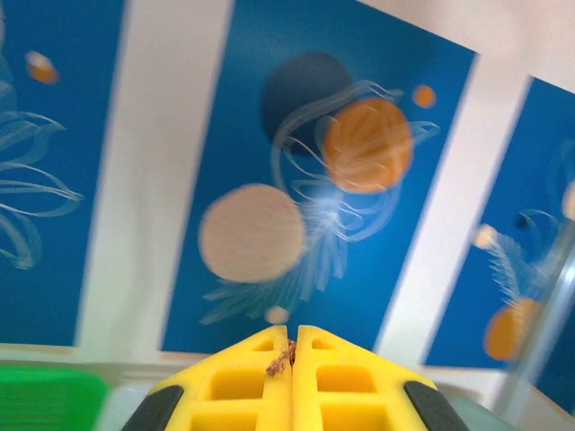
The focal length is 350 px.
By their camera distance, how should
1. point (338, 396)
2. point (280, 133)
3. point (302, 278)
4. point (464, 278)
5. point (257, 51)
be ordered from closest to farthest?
point (338, 396), point (257, 51), point (280, 133), point (302, 278), point (464, 278)

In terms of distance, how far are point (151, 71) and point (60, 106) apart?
0.125 meters

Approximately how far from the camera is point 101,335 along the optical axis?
1.826 feet

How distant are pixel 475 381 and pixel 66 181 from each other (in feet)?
3.047

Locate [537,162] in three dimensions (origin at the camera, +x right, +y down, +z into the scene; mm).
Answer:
(495, -103, 693)

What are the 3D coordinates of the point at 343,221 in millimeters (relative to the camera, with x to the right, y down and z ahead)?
(96, 11, 615)

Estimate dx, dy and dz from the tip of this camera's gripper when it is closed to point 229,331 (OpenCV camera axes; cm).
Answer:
(-10.4, 16.9, 52.1)

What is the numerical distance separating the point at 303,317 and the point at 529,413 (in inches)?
24.16

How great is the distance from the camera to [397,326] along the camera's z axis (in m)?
0.712

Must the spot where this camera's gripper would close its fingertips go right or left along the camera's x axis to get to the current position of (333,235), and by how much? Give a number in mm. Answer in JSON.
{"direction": "right", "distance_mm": 78}

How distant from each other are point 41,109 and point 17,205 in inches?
5.31

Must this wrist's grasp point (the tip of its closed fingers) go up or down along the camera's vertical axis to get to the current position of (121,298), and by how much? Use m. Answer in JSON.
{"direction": "down", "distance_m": 0.096}

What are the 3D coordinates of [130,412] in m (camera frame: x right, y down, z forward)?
(-0.231, 0.291, 0.514)

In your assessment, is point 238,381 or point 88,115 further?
point 88,115

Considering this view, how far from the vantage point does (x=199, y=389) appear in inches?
2.50

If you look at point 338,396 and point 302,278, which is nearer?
point 338,396

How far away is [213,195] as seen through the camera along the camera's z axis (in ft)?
1.781

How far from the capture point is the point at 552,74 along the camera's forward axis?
64.6 centimetres

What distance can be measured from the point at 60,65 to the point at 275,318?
0.497 m

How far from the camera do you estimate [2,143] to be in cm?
45.1

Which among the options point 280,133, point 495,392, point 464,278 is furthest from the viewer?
point 495,392

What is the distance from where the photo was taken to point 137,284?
0.548m

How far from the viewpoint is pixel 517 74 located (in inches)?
24.68

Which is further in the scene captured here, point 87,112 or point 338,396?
point 87,112

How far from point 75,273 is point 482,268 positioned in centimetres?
75.0

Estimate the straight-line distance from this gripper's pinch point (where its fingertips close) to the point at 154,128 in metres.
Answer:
0.471

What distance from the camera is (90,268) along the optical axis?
0.524m
